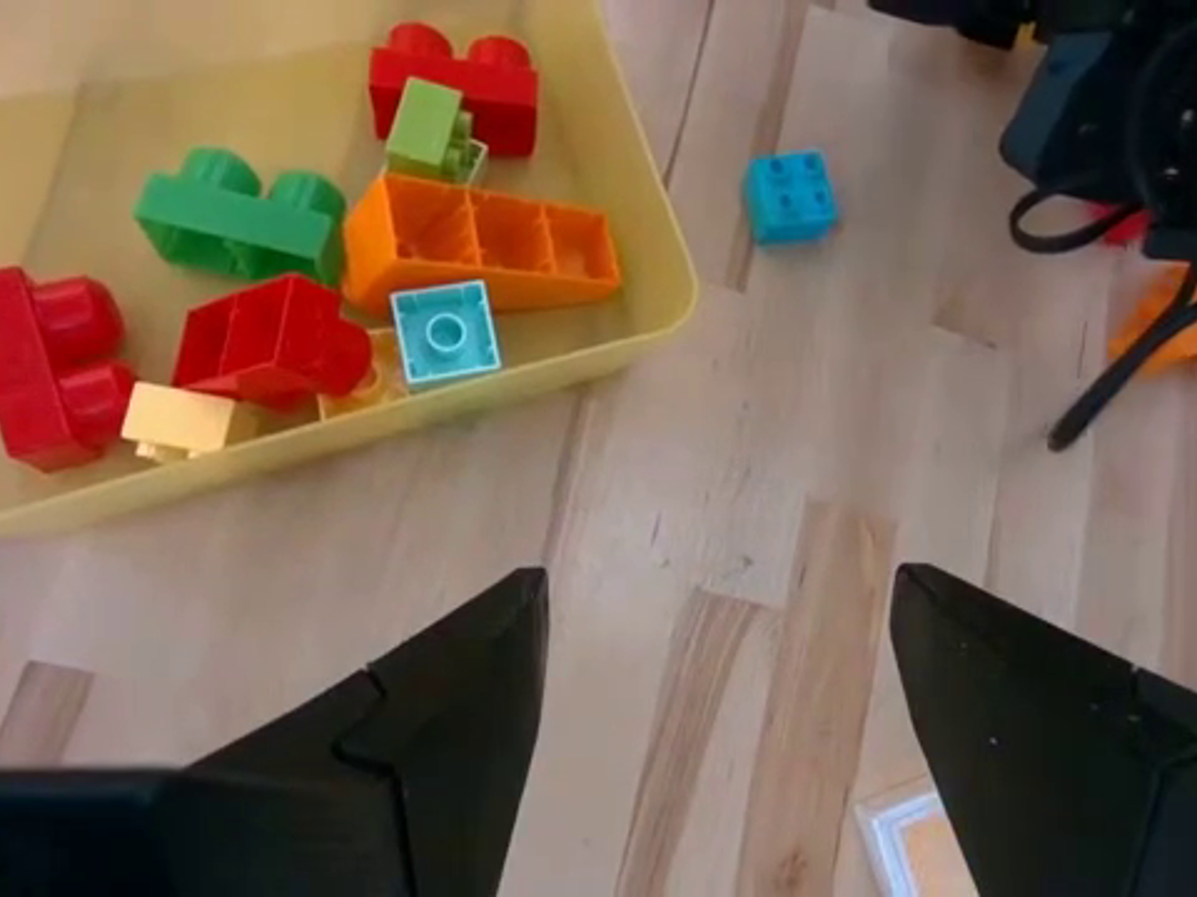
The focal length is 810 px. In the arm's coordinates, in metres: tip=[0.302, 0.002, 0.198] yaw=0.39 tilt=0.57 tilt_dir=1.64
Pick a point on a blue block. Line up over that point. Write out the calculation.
Blue block: pixel (791, 195)
Spot straight below the gripper: (576, 604)
Offset right in the image ≈ 0.086 m
Offset up in the image ≈ 0.172 m
Image right, in the arm's axes = (cos(yaw), sin(yaw)) = (cos(0.39), sin(0.39)) = (0.925, 0.380)
Image up, in the arm's axes = (-sin(yaw), cos(yaw)) = (-0.380, 0.925)
Move = offset right × image right + offset up × image up = 0.086 × (0.925, 0.380) + 0.172 × (-0.380, 0.925) = (0.014, 0.192) m
New position = tip + move = (0.302, 0.002) + (0.014, 0.192) = (0.316, 0.194) m
Distance to move = √(0.014² + 0.192²) = 0.193 m
Already lined up (within 0.02 m)? 0.193 ≥ 0.02, so no
